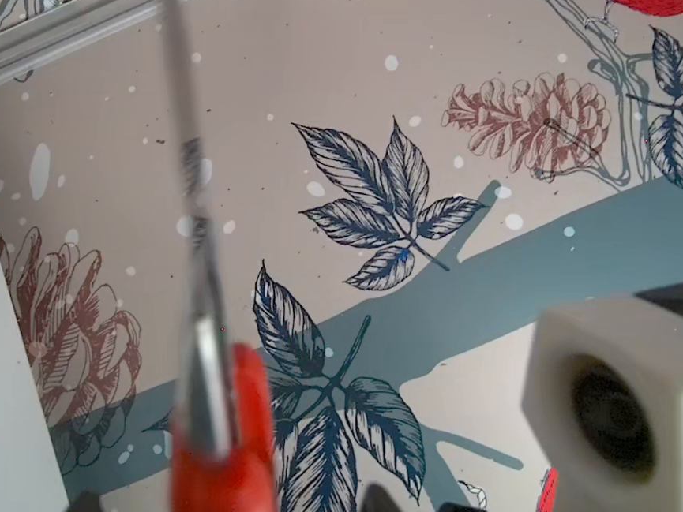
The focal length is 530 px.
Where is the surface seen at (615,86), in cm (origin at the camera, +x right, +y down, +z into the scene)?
(28.8, -17.6, 64.2)

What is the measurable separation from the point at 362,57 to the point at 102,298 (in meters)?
0.41

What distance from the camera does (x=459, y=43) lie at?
63.4 centimetres

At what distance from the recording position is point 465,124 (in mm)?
630

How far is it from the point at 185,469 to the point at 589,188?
627 millimetres

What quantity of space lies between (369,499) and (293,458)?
0.55 metres

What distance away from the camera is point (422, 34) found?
631 mm

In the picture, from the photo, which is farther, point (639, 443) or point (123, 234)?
point (123, 234)

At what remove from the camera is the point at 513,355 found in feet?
2.06

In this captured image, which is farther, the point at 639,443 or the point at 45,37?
the point at 45,37

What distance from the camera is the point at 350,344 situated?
2.021ft

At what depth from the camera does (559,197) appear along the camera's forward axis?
0.63m

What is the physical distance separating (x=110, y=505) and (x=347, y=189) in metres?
0.44

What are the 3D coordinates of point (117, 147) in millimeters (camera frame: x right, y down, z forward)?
(-273, -124, 601)

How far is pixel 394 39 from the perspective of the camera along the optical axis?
628 millimetres

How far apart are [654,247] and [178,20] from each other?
0.57m

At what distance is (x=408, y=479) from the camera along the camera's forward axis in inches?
24.41

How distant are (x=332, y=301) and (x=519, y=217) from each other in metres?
0.22

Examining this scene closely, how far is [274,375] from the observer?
0.61 m

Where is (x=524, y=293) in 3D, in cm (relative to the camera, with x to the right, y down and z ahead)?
(18.6, 3.3, 62.9)
